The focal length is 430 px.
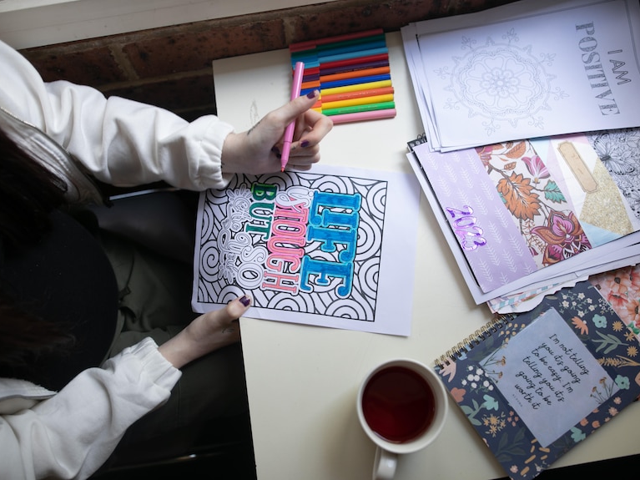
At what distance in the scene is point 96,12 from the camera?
25.9 inches

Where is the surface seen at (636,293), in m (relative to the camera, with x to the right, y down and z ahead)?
(0.46, 0.08, 0.62)

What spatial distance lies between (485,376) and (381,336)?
15 cm

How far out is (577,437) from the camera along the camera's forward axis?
0.58 metres

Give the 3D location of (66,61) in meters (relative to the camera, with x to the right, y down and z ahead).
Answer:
(-0.45, -0.31, 0.75)

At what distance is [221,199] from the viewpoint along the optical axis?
2.28 feet

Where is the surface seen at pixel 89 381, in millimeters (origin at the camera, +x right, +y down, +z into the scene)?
(-314, 192, 586)

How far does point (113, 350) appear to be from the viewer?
0.73 m

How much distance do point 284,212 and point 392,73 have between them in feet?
0.99

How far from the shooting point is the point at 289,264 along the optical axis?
0.65 m

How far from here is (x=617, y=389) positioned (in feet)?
1.95

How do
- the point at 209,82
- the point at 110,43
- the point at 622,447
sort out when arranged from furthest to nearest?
the point at 209,82, the point at 110,43, the point at 622,447

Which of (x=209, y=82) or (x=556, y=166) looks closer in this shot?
(x=556, y=166)

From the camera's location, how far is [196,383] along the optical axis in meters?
0.72

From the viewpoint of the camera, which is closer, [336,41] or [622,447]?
[622,447]

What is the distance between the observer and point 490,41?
72 centimetres

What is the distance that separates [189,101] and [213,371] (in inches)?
22.6

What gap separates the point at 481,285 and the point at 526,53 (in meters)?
0.40

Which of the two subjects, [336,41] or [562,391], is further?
[336,41]

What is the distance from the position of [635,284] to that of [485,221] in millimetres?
232

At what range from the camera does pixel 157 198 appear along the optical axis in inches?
32.1

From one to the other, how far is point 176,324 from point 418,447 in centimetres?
49

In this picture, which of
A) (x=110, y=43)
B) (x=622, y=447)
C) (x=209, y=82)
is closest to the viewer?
(x=622, y=447)
